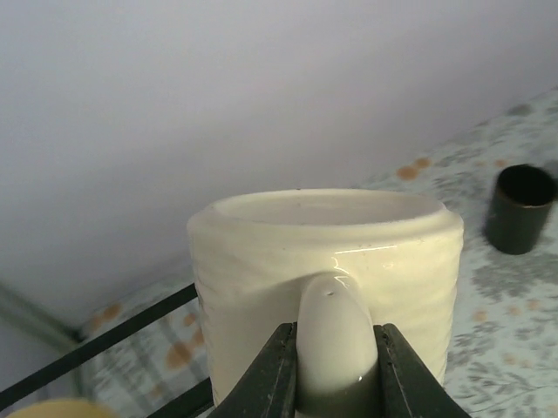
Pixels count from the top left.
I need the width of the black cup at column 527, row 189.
76 millimetres
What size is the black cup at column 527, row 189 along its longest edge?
132 millimetres
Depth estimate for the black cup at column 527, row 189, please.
560 millimetres
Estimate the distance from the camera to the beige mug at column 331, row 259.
104 millimetres
